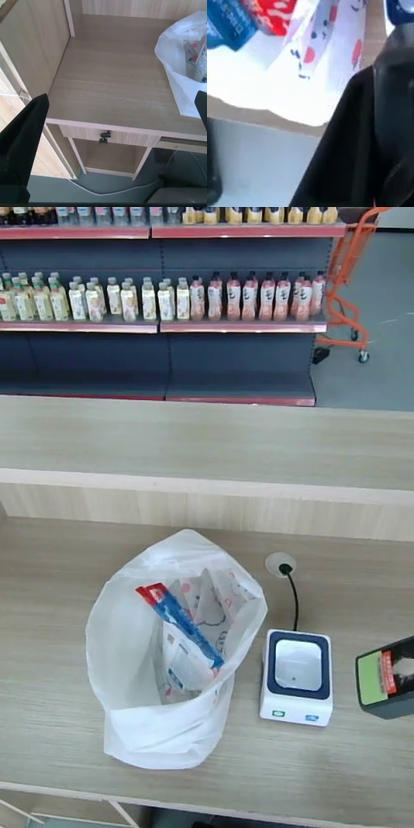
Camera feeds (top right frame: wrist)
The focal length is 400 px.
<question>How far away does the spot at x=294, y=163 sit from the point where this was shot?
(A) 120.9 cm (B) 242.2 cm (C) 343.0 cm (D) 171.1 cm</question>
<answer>(D)</answer>
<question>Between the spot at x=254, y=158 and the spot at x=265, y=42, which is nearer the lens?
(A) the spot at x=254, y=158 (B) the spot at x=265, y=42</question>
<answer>(B)</answer>
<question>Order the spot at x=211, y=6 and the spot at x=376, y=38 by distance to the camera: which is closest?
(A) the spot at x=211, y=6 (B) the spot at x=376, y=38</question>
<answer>(A)</answer>
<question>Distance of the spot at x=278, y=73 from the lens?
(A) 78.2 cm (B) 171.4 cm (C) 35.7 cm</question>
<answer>(C)</answer>
